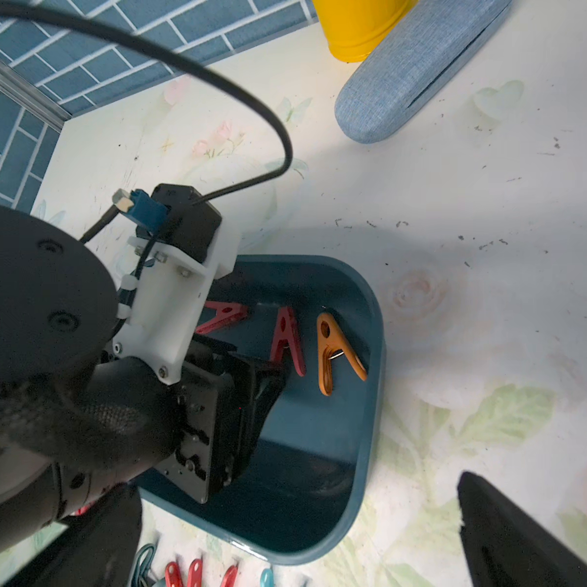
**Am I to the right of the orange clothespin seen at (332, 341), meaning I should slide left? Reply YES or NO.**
NO

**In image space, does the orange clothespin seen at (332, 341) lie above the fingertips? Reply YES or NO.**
YES

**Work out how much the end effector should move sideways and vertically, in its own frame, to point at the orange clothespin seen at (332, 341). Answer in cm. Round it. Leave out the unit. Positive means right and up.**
(3, -5)

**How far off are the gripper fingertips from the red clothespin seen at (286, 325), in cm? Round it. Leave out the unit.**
18

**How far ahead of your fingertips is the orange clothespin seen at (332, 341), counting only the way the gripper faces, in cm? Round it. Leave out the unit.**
15

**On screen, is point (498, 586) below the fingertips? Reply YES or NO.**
YES

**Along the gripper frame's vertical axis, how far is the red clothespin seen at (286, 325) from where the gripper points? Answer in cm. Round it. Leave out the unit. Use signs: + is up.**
-5

